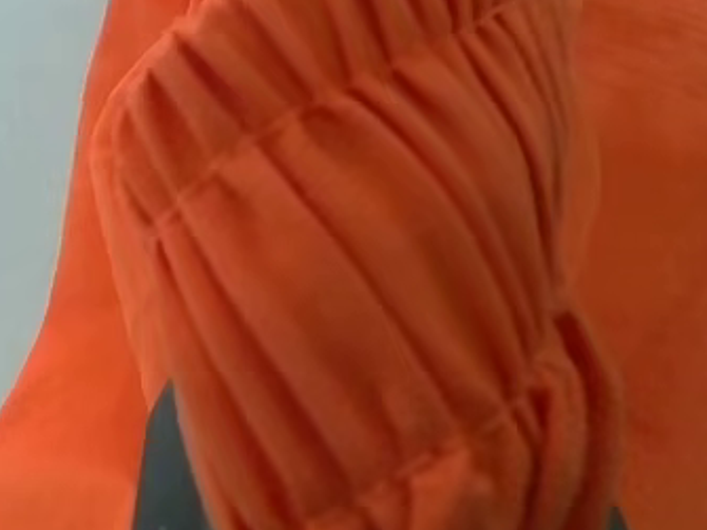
Question: How much further from the lens than the gathered waistband seen at (376, 332) is the surface at (697, 193)?
A: 10.0 cm B: 44.1 cm C: 21.0 cm
Answer: A: 10.0 cm

Question: How much further from the lens than the surface at (501, 197) is the surface at (619, 360)?
A: 8.2 cm B: 12.4 cm
Answer: A: 8.2 cm

Question: How much further from the lens than the surface at (176, 319) is the surface at (34, 495)?
A: 4.6 cm B: 11.0 cm C: 7.1 cm D: 17.0 cm
Answer: C: 7.1 cm

Question: In this image, is the surface at (172, 296) over 5 cm away from the camera?
A: Yes B: No
Answer: A: Yes

Question: How far is the surface at (566, 260) from where the picture was taken?
A: 14.8 cm B: 8.9 cm C: 24.4 cm D: 40.2 cm
Answer: B: 8.9 cm

Question: From the gathered waistband seen at (376, 332), how far is the surface at (172, 296)?
A: 3.3 cm B: 5.9 cm C: 1.9 cm
Answer: C: 1.9 cm

Question: distance the surface at (34, 495) and the surface at (176, 319)
A: 18.7 cm B: 80.6 cm C: 9.0 cm D: 38.8 cm
Answer: C: 9.0 cm

